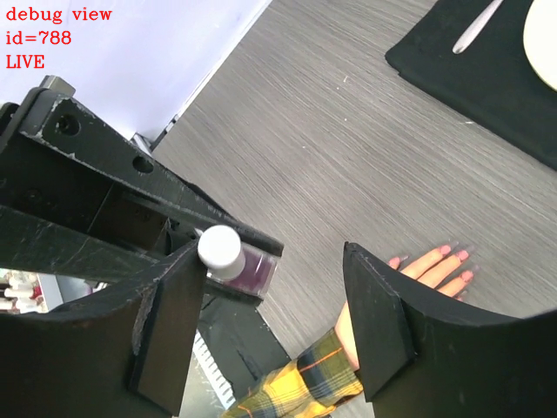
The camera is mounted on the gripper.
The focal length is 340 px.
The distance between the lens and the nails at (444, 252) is 14.8 inches.
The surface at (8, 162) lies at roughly 5.1 inches from the camera.
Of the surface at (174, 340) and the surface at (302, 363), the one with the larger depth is the surface at (302, 363).
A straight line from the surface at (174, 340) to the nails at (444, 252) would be 13.6 inches long.
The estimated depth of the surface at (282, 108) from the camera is 21.7 inches.
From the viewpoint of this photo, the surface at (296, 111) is 21.1 inches away.
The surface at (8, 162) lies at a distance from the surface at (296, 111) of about 17.7 inches.
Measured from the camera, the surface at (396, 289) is 3.5 inches away.
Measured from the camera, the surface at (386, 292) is 3.4 inches away.
